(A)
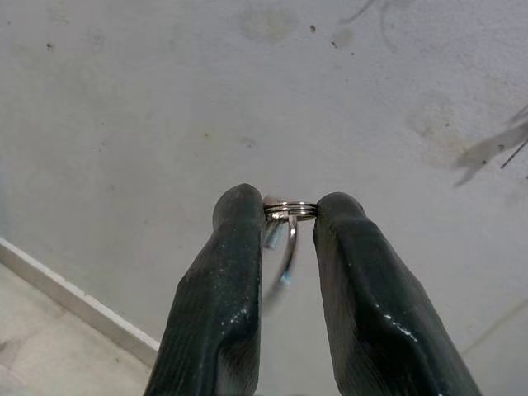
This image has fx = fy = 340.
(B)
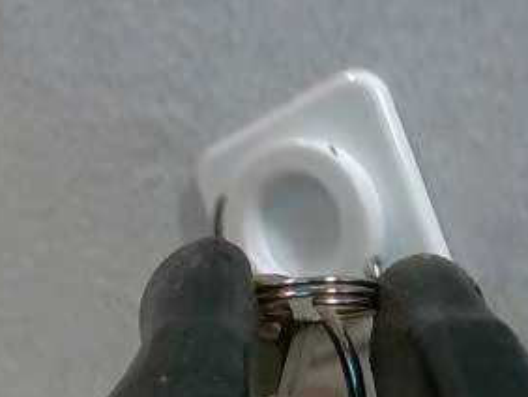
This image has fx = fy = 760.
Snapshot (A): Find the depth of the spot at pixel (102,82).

The spot at pixel (102,82) lies at roughly 57.5 centimeters from the camera.

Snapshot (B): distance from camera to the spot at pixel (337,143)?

The distance between the lens and the spot at pixel (337,143) is 12.6 centimeters.

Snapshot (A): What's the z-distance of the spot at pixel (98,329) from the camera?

Measured from the camera, the spot at pixel (98,329) is 85.8 centimeters away.

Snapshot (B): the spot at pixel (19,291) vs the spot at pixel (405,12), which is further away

Of the spot at pixel (19,291) and the spot at pixel (405,12), the more remote from the camera is the spot at pixel (19,291).

